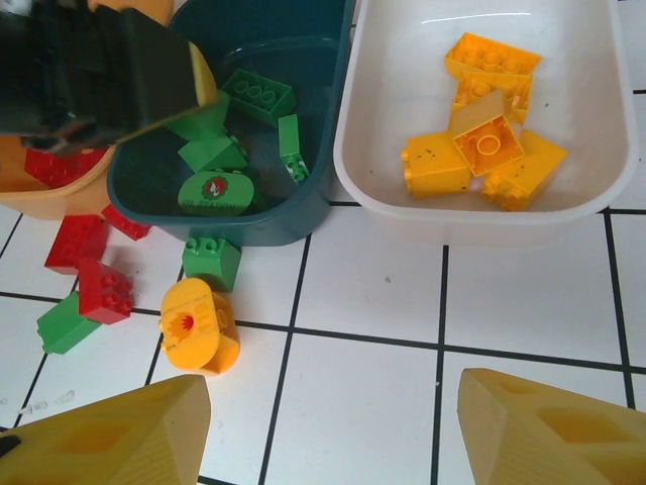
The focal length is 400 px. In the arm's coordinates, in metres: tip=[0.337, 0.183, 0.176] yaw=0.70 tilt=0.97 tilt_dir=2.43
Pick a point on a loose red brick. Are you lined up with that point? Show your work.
Loose red brick: at (104, 288)
Spot straight below the gripper: (394, 433)
Error right in the picture ≈ -0.200 m
Error up in the picture ≈ 0.099 m
Picture right, in the arm's axes = (cos(yaw), sin(yaw)) = (cos(0.70), sin(0.70)) = (0.765, 0.644)
Picture up, in the arm's axes = (-sin(yaw), cos(yaw)) = (-0.644, 0.765)
Move = error right × picture right + error up × picture up = -0.200 × (0.765, 0.644) + 0.099 × (-0.644, 0.765) = (-0.217, -0.053) m
New position = tip + move = (0.337, 0.183) + (-0.217, -0.053) = (0.120, 0.130) m
Length of the move = √((-0.217)² + (-0.053)²) = 0.223 m
Lined up (within 0.02 m)? 0.223 ≥ 0.02, so no
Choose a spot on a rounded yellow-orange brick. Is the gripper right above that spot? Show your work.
Rounded yellow-orange brick: at (200, 325)
Spot straight below the gripper: (394, 433)
Error right in the picture ≈ -0.115 m
Error up in the picture ≈ 0.063 m
Picture right, in the arm's axes = (cos(yaw), sin(yaw)) = (cos(0.70), sin(0.70)) = (0.765, 0.644)
Picture up, in the arm's axes = (-sin(yaw), cos(yaw)) = (-0.644, 0.765)
Move = error right × picture right + error up × picture up = -0.115 × (0.765, 0.644) + 0.063 × (-0.644, 0.765) = (-0.129, -0.026) m
New position = tip + move = (0.337, 0.183) + (-0.129, -0.026) = (0.208, 0.157) m
Length of the move = √((-0.129)² + (-0.026)²) = 0.132 m
Lined up (within 0.02 m)? 0.132 ≥ 0.02, so no
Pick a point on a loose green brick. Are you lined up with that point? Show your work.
Loose green brick: at (212, 261)
Spot straight below the gripper: (394, 433)
Error right in the picture ≈ -0.114 m
Error up in the picture ≈ 0.110 m
Picture right, in the arm's axes = (cos(yaw), sin(yaw)) = (cos(0.70), sin(0.70)) = (0.765, 0.644)
Picture up, in the arm's axes = (-sin(yaw), cos(yaw)) = (-0.644, 0.765)
Move = error right × picture right + error up × picture up = -0.114 × (0.765, 0.644) + 0.110 × (-0.644, 0.765) = (-0.158, 0.011) m
New position = tip + move = (0.337, 0.183) + (-0.158, 0.011) = (0.179, 0.194) m
Length of the move = √((-0.158)² + 0.011²) = 0.158 m
Lined up (within 0.02 m)? 0.158 ≥ 0.02, so no
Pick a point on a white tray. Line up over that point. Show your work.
White tray: at (394, 71)
Spot straight below the gripper: (394, 433)
Error right in the picture ≈ 0.028 m
Error up in the picture ≈ 0.281 m
Picture right, in the arm's axes = (cos(yaw), sin(yaw)) = (cos(0.70), sin(0.70)) = (0.765, 0.644)
Picture up, in the arm's axes = (-sin(yaw), cos(yaw)) = (-0.644, 0.765)
Move = error right × picture right + error up × picture up = 0.028 × (0.765, 0.644) + 0.281 × (-0.644, 0.765) = (-0.160, 0.233) m
New position = tip + move = (0.337, 0.183) + (-0.160, 0.233) = (0.177, 0.416) m
Length of the move = √((-0.160)² + 0.233²) = 0.283 m
Lined up before moving (within 0.02 m)? 0.283 ≥ 0.02, so no
